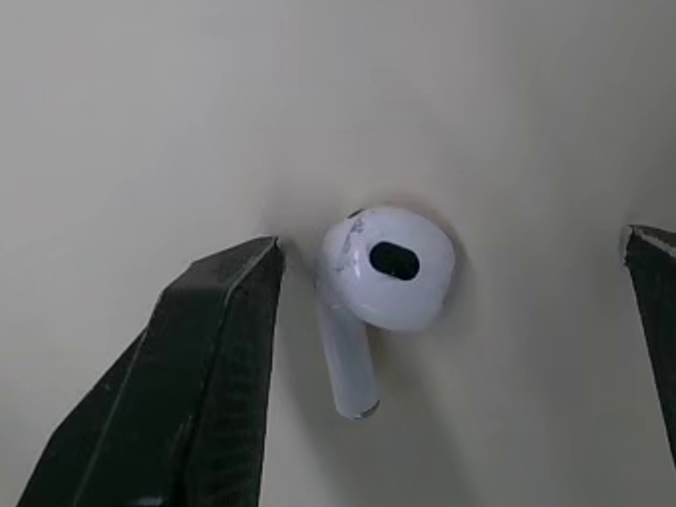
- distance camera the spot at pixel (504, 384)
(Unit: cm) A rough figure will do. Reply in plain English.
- In camera coordinates, the spot at pixel (504, 384) has a depth of 11 centimeters.
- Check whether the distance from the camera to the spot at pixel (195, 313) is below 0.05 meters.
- No
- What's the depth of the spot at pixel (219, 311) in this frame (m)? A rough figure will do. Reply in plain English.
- The spot at pixel (219, 311) is at a depth of 0.09 meters.
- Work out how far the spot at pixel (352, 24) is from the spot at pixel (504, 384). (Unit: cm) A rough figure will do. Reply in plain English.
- The estimated distance from the spot at pixel (504, 384) to the spot at pixel (352, 24) is 6 centimeters.
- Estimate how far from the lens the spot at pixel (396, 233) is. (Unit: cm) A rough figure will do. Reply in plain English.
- The spot at pixel (396, 233) has a depth from the camera of 10 centimeters.
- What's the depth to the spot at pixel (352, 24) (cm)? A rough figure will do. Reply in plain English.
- The spot at pixel (352, 24) is at a depth of 10 centimeters.
